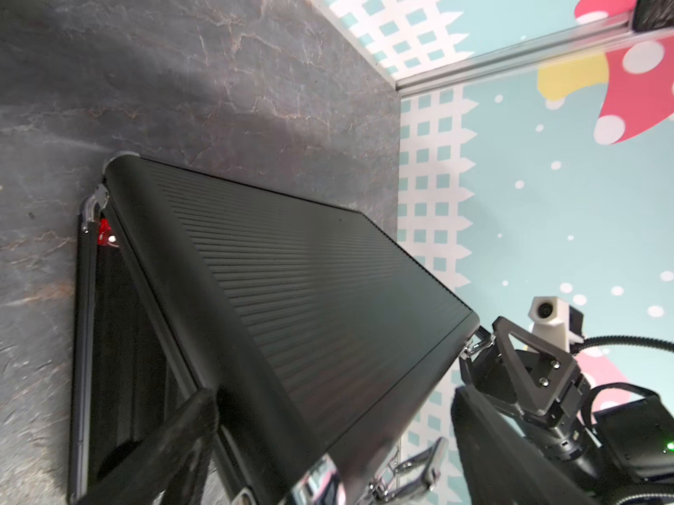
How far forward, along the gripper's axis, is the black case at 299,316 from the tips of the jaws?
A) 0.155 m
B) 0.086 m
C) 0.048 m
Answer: C
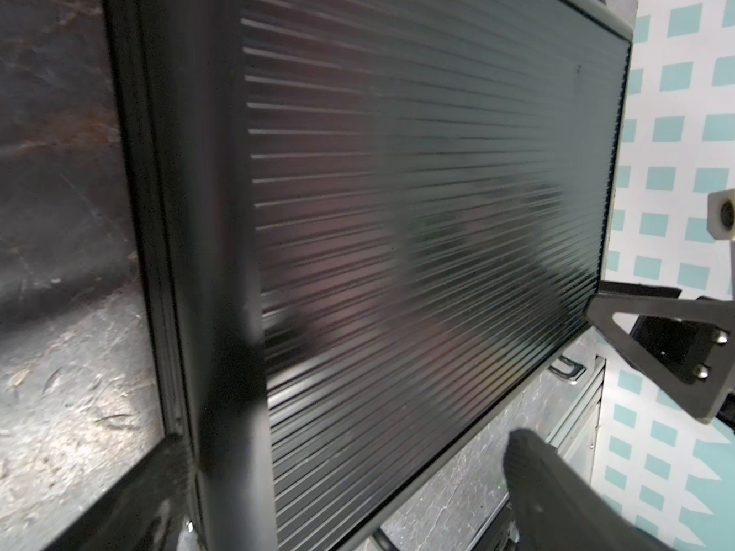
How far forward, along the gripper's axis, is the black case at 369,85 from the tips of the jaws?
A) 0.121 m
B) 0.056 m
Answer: B
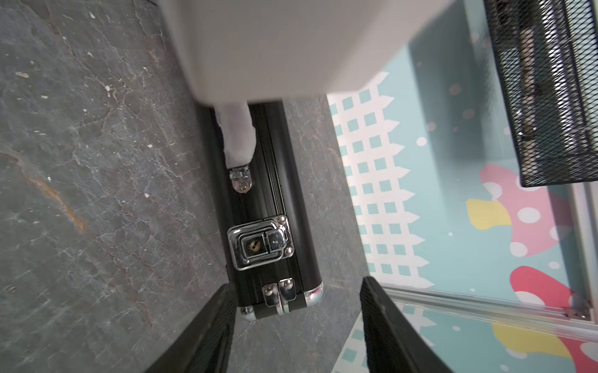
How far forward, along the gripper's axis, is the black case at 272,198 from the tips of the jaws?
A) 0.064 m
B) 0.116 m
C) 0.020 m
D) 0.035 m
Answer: A
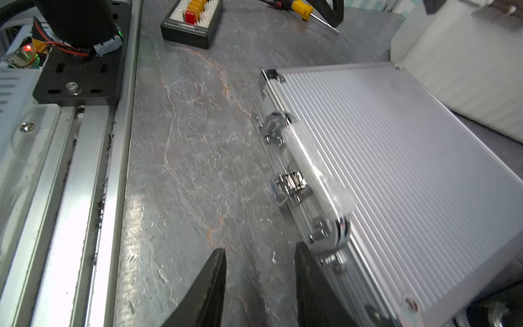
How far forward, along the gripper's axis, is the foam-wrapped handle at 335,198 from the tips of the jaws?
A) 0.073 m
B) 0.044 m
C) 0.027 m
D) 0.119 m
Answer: C
